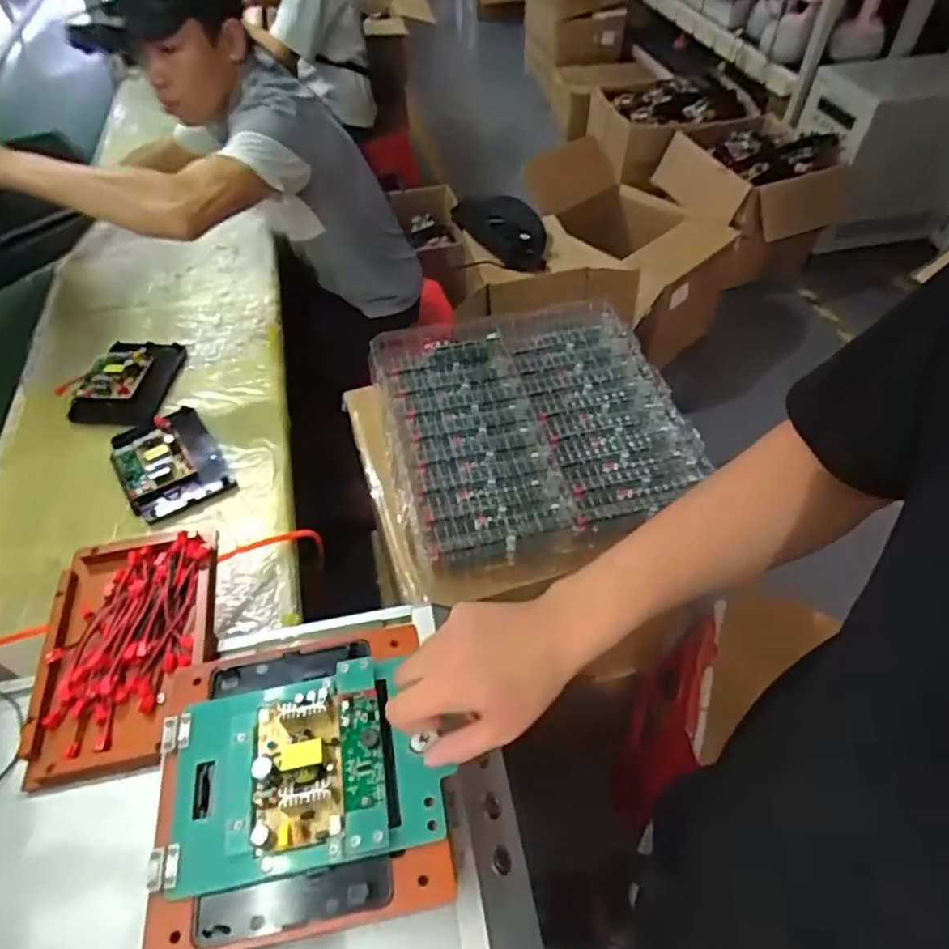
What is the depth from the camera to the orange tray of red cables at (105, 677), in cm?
58.7
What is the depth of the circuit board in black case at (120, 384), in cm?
102.1
